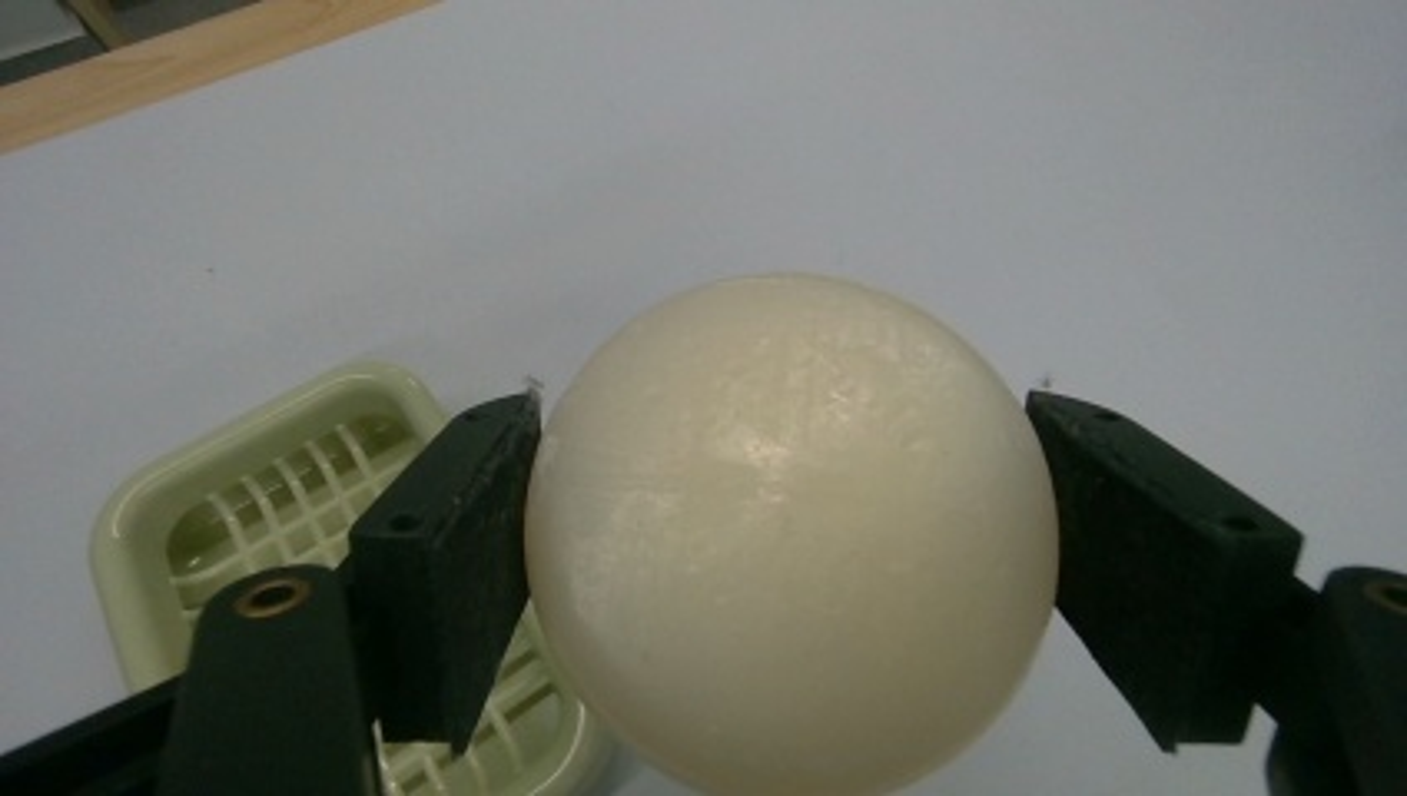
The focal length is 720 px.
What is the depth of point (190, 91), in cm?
28.1
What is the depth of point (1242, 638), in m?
0.07
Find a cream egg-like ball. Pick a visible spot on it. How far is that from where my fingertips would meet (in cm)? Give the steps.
Where the fingertips would meet: pixel (765, 446), depth ~ 11.4 cm
Cream egg-like ball: pixel (794, 505), depth ~ 7.6 cm
Forward = object depth - fingertip depth = 7.6 - 11.4 = -3.8 cm
Right of the fingertips ~ 0.0 cm
Down from the fingertips ~ 0.4 cm
Total distance = sqrt(forward**2 + right**2 + down**2) = sqrt((-3.8)**2 + 0.0**2 + 0.4**2) = 3.8 cm
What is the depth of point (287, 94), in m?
0.28
